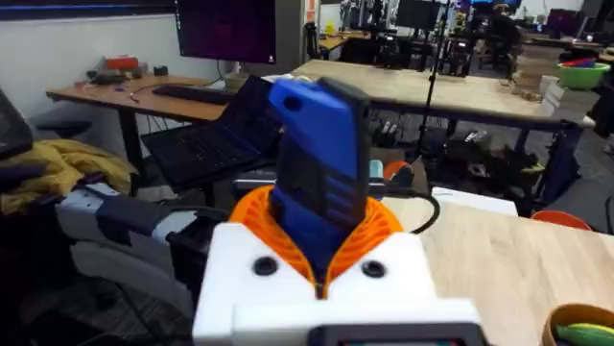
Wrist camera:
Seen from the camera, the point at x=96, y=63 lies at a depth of 69 inches.
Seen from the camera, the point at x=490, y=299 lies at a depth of 23 inches.
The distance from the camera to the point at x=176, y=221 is 15 inches.
